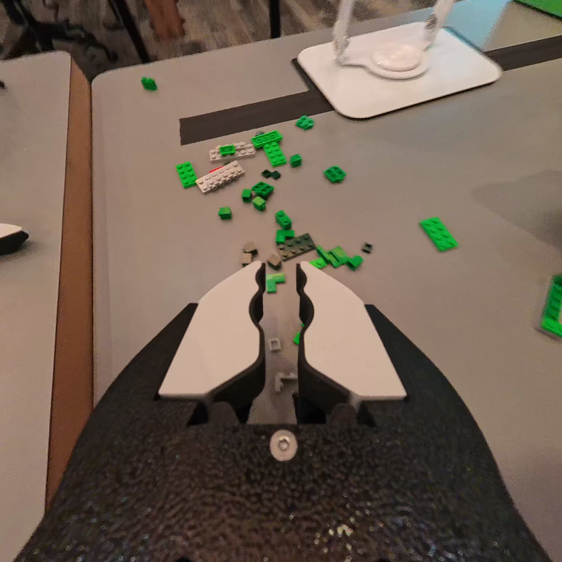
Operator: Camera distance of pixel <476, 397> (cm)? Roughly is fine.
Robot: 16 cm
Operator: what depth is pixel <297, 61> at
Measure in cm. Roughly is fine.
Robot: 33 cm
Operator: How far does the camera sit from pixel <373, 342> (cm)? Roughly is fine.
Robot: 8 cm
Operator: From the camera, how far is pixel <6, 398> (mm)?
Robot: 138 mm
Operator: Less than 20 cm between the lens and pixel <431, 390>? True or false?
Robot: true
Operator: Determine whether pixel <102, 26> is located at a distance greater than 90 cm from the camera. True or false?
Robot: true
